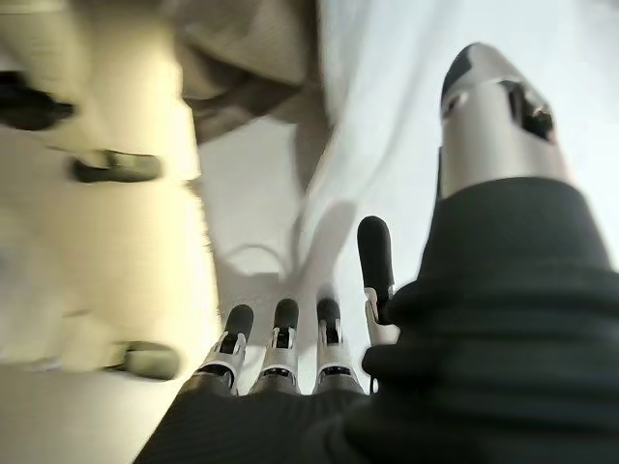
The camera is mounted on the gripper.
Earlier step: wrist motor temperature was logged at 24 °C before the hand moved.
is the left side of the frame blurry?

Yes, the pale yellowish shapes on the left are out of focus.

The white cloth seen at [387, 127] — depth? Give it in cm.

32.5cm

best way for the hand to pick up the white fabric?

Pinch a raised fold gently between thumb and finger, then lift slowly so it doesn't snag.

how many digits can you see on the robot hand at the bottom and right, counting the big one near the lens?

Five digits

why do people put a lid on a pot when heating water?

A lid traps heat and steam, so the water boils sooner.

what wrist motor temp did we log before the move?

The wrist motor was logged at 24 °C.

